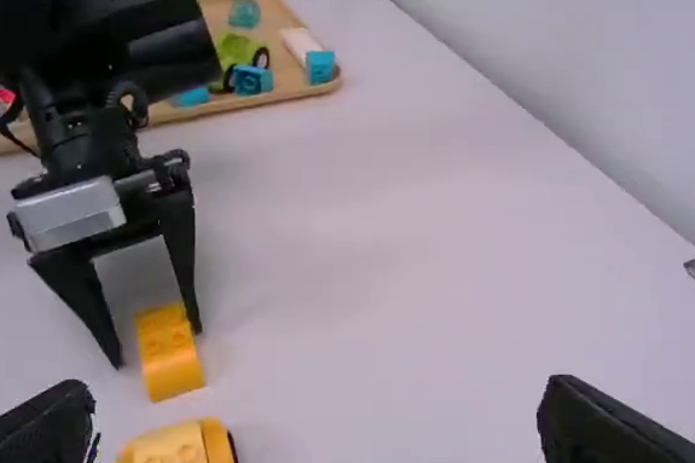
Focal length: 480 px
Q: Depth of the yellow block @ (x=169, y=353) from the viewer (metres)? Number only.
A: 0.274
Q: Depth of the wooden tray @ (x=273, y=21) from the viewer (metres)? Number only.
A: 0.628
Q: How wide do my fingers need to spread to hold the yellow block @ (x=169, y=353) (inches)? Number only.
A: 1.2
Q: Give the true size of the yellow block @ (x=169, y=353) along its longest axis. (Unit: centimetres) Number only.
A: 5.4
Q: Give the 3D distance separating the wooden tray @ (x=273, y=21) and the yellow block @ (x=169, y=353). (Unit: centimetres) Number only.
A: 49.9
